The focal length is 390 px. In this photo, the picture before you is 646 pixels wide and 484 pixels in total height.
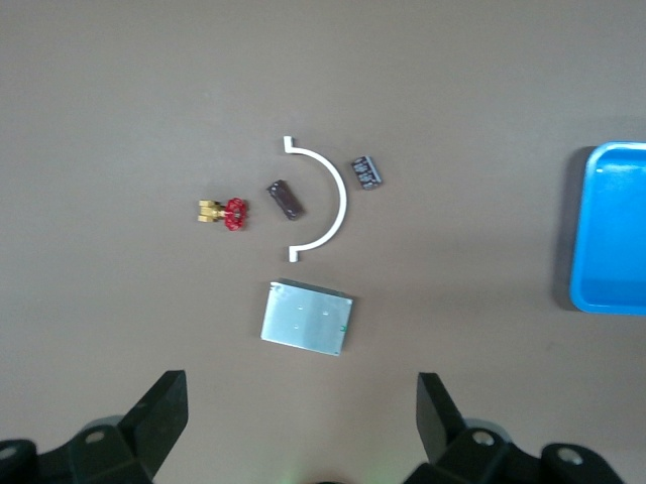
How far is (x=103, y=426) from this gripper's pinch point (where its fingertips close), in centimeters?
7.6

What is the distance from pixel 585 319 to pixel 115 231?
0.802 m

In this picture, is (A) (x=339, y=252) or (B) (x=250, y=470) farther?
(B) (x=250, y=470)

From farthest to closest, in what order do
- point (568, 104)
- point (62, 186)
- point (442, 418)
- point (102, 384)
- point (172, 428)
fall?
1. point (102, 384)
2. point (62, 186)
3. point (568, 104)
4. point (172, 428)
5. point (442, 418)

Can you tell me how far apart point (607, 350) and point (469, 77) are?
50.6 cm

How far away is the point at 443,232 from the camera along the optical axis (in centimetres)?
63.5

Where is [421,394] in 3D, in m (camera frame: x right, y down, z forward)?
(0.035, 0.054, 0.142)

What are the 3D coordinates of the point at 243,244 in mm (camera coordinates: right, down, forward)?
(-137, -3, 652)

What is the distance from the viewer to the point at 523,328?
2.141 ft

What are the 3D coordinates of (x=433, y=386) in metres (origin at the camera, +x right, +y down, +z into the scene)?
(0.037, 0.048, 0.134)

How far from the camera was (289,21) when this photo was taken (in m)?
0.598

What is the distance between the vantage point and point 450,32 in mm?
591

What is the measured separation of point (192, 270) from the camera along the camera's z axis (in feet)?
2.173

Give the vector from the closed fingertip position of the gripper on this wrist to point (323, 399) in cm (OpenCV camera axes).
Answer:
(0.6, 20.8, 52.2)

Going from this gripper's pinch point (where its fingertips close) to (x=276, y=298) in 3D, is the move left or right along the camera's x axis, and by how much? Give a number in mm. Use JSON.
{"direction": "left", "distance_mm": 69}

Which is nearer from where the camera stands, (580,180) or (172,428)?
(172,428)

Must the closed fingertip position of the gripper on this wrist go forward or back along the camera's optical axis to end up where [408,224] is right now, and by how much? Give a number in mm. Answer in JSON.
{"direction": "forward", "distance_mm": 472}

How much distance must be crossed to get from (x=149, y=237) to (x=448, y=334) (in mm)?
530

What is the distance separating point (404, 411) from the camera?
26.88 inches

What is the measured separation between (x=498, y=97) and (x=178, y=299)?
61.7 centimetres

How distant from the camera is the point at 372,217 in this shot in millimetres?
637

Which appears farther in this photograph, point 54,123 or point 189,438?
point 189,438

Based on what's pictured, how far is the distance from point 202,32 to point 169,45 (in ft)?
0.187

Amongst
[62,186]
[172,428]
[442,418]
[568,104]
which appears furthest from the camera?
[62,186]

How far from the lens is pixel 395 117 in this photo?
613 millimetres

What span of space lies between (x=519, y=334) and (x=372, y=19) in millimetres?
559

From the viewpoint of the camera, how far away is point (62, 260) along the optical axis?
2.193 ft
